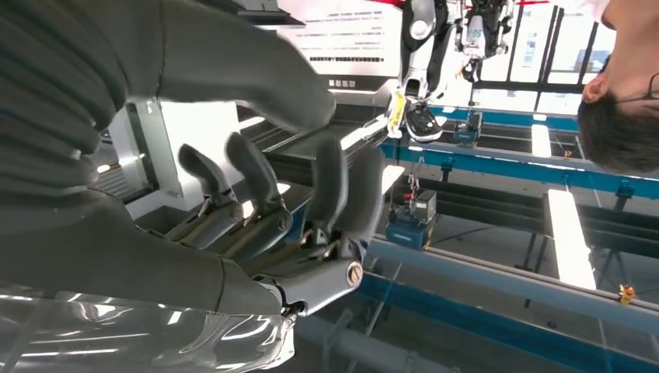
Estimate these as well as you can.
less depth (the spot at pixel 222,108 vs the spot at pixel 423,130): The spot at pixel 423,130
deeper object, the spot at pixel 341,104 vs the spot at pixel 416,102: The spot at pixel 341,104
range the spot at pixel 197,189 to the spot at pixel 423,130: 2.52 meters
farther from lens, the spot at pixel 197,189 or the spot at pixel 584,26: The spot at pixel 584,26
